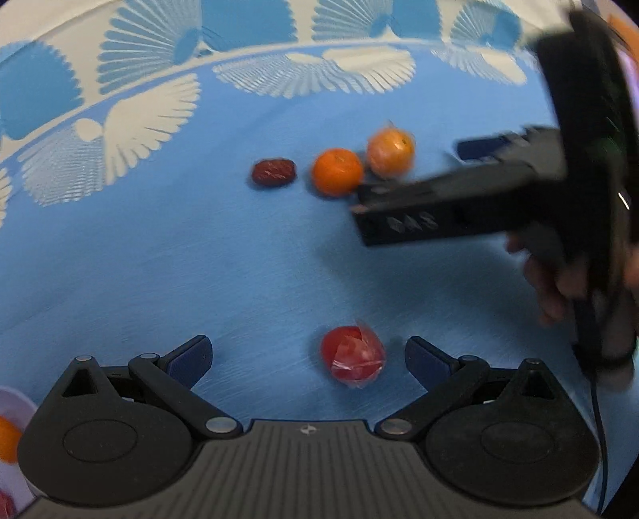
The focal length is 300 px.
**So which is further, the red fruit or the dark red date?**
The dark red date

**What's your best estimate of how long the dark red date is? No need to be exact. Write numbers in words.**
Thirty-four millimetres

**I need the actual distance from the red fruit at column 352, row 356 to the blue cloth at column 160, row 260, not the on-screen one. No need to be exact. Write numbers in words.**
One hundred forty-two millimetres

